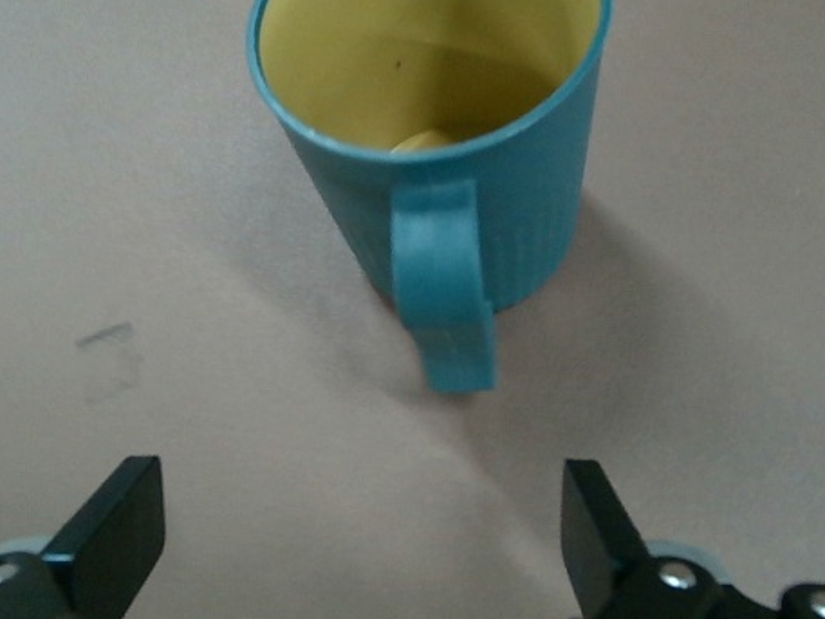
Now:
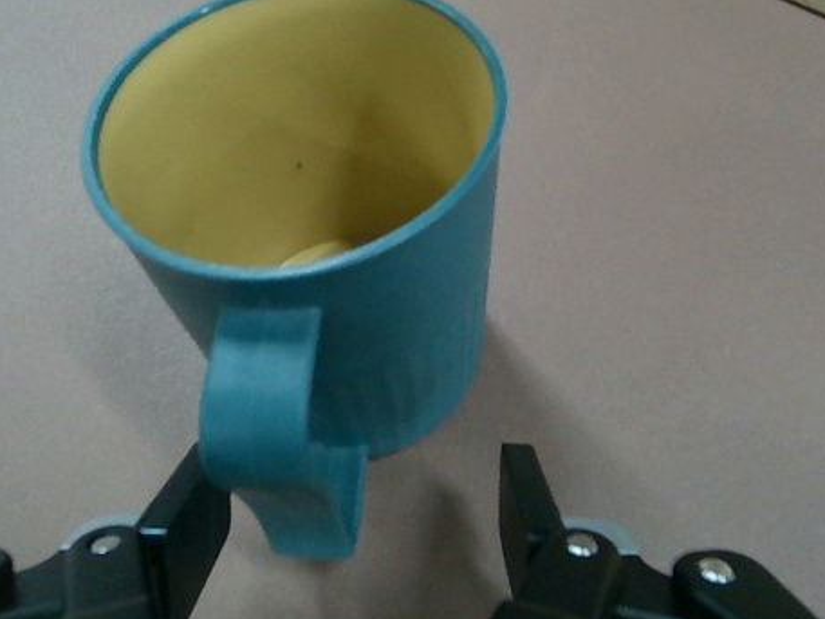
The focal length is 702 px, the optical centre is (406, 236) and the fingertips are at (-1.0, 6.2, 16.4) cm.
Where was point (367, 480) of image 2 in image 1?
[495, 330]
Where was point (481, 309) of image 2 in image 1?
[580, 176]
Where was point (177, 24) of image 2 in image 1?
out of view
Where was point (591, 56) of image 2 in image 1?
out of view
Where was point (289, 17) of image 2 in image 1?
out of view
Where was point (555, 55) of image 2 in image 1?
out of view
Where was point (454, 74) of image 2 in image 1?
out of view
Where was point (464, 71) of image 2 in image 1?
out of view
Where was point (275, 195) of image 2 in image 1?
[382, 93]
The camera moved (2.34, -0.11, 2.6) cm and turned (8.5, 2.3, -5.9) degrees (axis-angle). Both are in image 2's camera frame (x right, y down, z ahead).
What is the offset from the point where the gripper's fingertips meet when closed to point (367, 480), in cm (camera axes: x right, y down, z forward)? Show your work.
In image 1: (495, 330)
Lens distortion: small
With the camera's turn undone = (495, 330) rotated by (-8.5, -2.3, 5.9) degrees = (453, 446)
Parallax in x = 453 - 367 = 86 px
Pixels from centre = 453 - 406 = 47 px
Depth = (focal length * move right - pixels from centre * move ahead) / parallax = (702 * 2.34 - 47 * 2.6) / 86 = (1642.68 - 122.2) / 86 = 1520.48 / 86 = 17.7 cm
Right of the camera = (x - centre x) * depth / focal length = (367 - 406) * 17.7 / 702 = -1.0 cm
Down from the camera = (y - centre y) * depth / focal length = (480 - 236) * 17.7 / 702 = 6.2 cm
From the fingertips = (right, down, depth) - fingertips = (-1.0, 6.2, 17.7) - (-1.0, 6.2, 16.4) = (0.0, 0.0, 1.3) cm
Is that point where the fingertips would close? maybe
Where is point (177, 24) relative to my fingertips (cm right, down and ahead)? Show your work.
In image 1: out of view, so can't triangulate
Depth by eye ≈ 15.0 cm
Right of the camera = (x - centre x) * depth / focal length = (177 - 406) * 15.0 / 702 = -4.9 cm
Down from the camera = (y - centre y) * depth / focal length = (24 - 236) * 15.0 / 702 = -4.5 cm
From the fingertips = (right, down, depth) - fingertips = (-4.9, -4.5, 15.0) - (-1.0, 6.2, 16.4) = (-3.9, -10.7, -1.4) cm
Is that point where the fingertips would close? no
